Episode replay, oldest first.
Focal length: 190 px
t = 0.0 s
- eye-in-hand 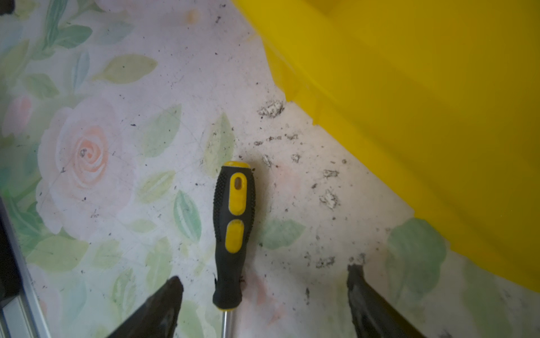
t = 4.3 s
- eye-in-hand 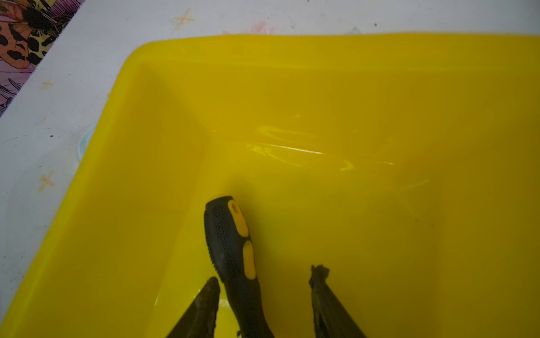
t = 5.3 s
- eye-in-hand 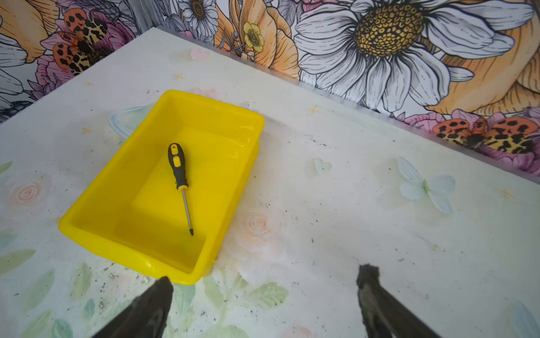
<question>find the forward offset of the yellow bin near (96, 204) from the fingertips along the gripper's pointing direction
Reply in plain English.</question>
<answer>In the gripper's forward direction, the gap from the tips to the yellow bin near (96, 204) measures 14.7 centimeters.</answer>
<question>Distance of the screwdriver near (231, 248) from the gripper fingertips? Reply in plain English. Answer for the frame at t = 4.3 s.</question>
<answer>The screwdriver near (231, 248) lies roughly 2.4 centimeters from the fingertips.</answer>
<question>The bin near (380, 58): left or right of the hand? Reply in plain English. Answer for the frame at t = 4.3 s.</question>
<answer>Relative to my fingers, the bin near (380, 58) is on my right.</answer>
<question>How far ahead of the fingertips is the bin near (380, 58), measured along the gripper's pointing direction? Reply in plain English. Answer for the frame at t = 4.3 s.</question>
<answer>Looking down the gripper's axis, the fingertips are behind the bin near (380, 58) by 1.4 centimeters.</answer>
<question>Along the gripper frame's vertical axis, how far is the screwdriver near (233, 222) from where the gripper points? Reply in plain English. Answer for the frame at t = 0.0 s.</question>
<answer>In the wrist camera image, the vertical offset of the screwdriver near (233, 222) from the gripper's pointing line is 1.5 centimeters up.</answer>
